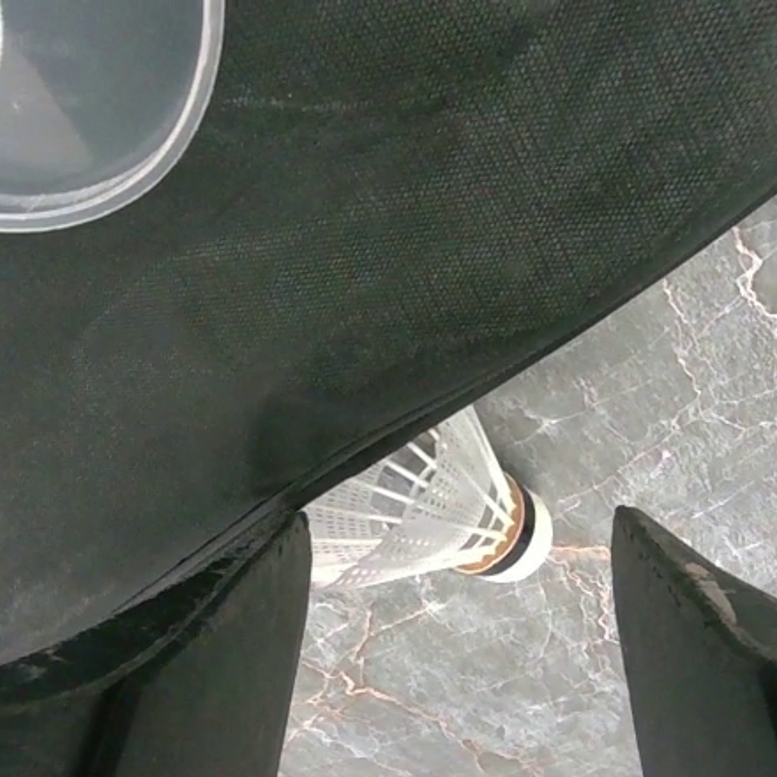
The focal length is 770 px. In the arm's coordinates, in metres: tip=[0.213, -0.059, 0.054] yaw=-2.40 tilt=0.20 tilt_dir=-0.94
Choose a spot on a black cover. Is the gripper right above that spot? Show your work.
Black cover: at (465, 163)
Where the gripper would land: (458, 462)
Error right in the image ≈ 0.003 m
Error up in the image ≈ 0.071 m
Image right, in the arm's axes = (cos(yaw), sin(yaw)) = (cos(-2.40), sin(-2.40)) = (-0.737, -0.675)
Image up, in the arm's axes = (-sin(yaw), cos(yaw)) = (0.675, -0.737)
Move = error right · image right + error up · image up = 0.003 · (-0.737, -0.675) + 0.071 · (0.675, -0.737) = (0.046, -0.054) m
Target = tip + move = (0.213, -0.059) + (0.046, -0.054) = (0.259, -0.113) m
Length of the move = √(0.046² + (-0.054)²) = 0.071 m
Lined up (within 0.02 m)? 0.071 ≥ 0.02, so no
